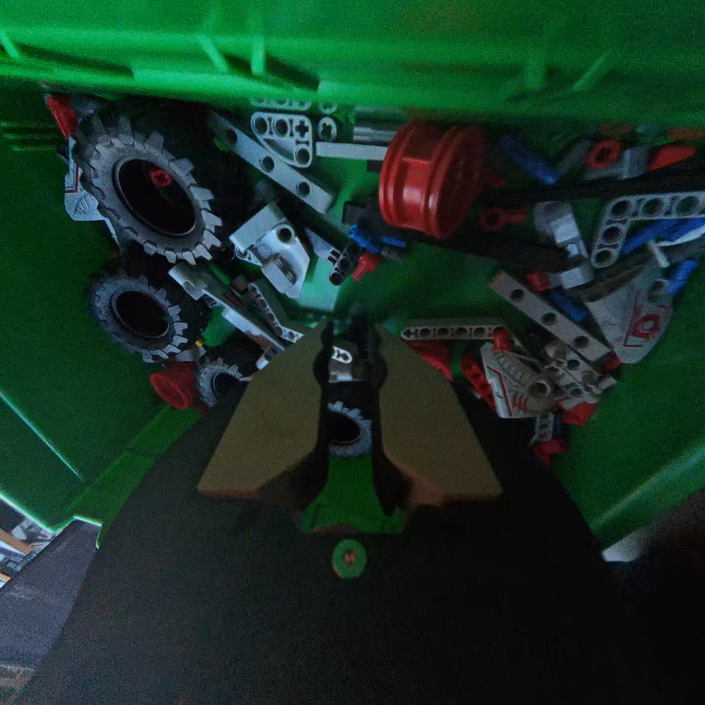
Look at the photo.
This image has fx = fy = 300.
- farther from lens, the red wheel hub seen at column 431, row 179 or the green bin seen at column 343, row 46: red wheel hub
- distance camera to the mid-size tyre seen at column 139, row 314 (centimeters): 16.6
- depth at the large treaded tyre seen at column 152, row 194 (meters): 0.126
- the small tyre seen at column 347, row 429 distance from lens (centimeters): 17.2
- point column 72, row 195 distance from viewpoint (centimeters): 13.2
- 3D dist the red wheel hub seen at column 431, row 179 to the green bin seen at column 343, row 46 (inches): 1.9
